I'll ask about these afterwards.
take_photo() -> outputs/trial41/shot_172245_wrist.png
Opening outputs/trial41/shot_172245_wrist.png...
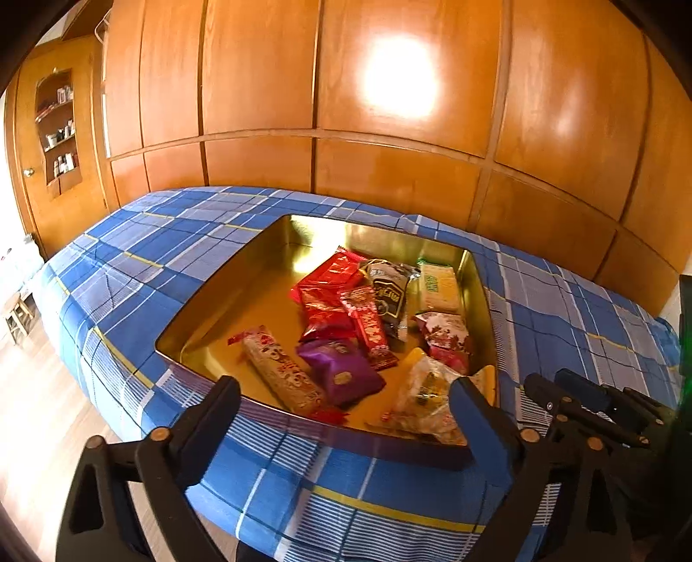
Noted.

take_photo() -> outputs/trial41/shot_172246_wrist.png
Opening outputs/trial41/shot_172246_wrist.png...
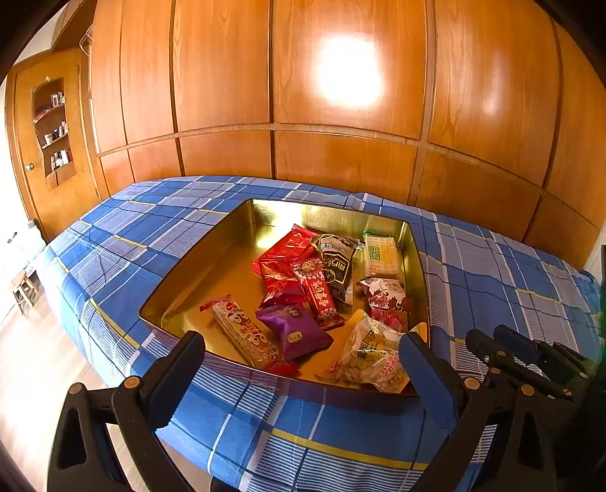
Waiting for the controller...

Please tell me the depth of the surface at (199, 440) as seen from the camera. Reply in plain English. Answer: Roughly 15.1cm.
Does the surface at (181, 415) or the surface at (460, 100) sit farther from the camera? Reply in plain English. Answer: It's the surface at (460, 100).
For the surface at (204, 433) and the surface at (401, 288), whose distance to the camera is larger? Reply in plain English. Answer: That would be the surface at (401, 288).
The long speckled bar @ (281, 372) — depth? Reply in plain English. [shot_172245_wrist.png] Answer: Depth: 20.1cm.
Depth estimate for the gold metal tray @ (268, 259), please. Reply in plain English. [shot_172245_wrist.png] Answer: I'd say 36.0cm.
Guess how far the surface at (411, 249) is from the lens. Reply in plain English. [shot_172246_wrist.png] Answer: I'd estimate 30.1cm.
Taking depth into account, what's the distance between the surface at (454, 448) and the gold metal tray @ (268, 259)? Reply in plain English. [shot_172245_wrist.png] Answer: Estimated: 32.1cm.
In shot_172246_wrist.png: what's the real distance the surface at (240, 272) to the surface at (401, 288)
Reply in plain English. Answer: About 21.3cm apart.
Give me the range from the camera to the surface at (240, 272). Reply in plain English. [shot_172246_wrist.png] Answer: Maybe 32.2cm.
